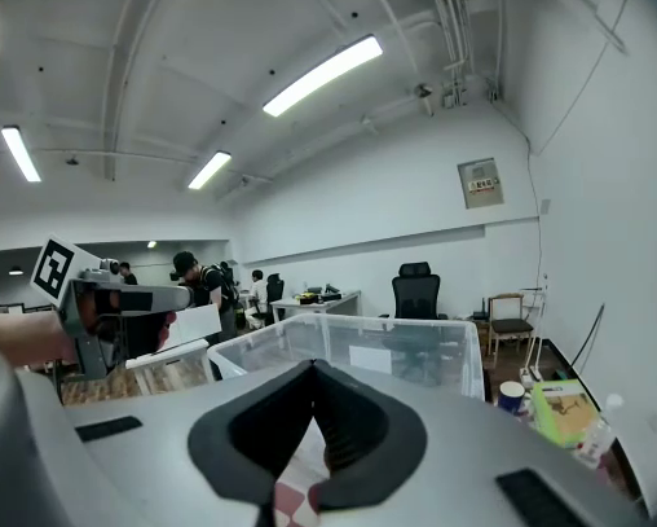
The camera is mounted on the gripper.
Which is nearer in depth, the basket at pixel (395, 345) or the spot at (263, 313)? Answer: the basket at pixel (395, 345)
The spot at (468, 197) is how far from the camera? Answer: 2034 mm
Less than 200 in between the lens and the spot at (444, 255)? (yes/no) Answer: yes
